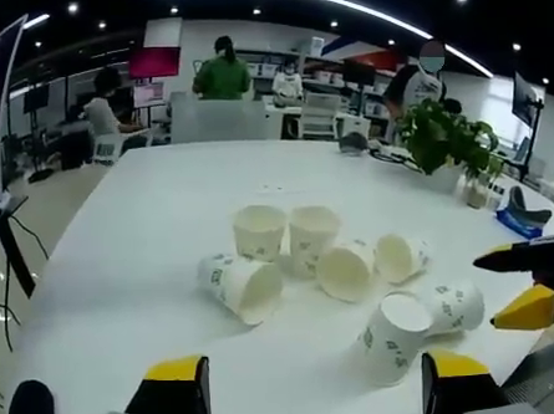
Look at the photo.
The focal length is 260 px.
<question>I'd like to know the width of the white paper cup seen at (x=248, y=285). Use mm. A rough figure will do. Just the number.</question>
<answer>61</answer>
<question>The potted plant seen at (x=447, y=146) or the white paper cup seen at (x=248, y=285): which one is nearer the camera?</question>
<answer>white paper cup</answer>
